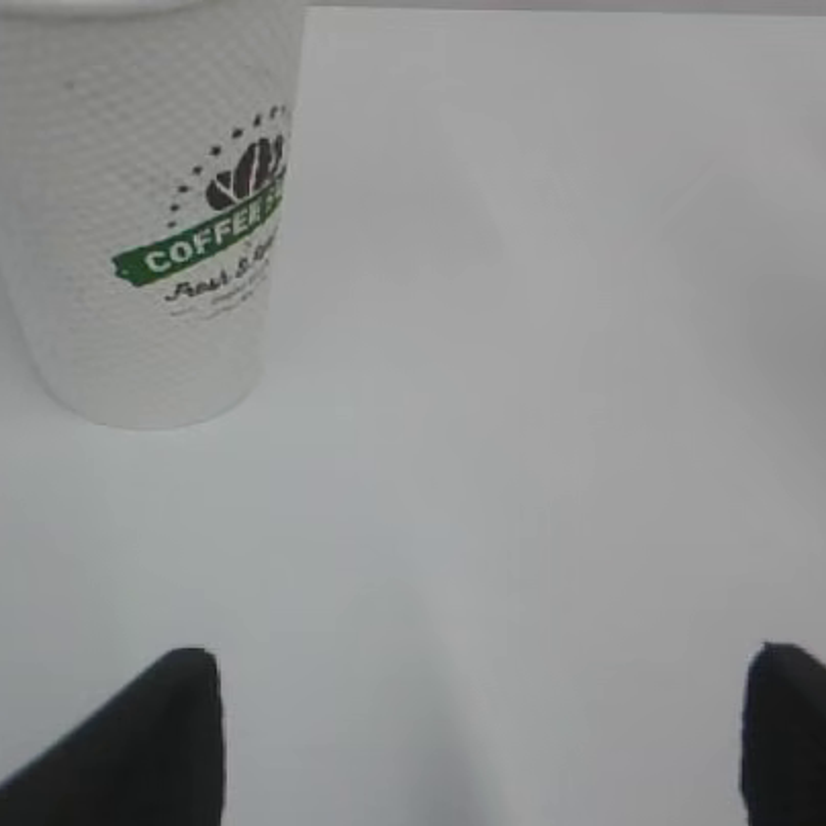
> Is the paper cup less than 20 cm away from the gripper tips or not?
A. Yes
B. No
A. Yes
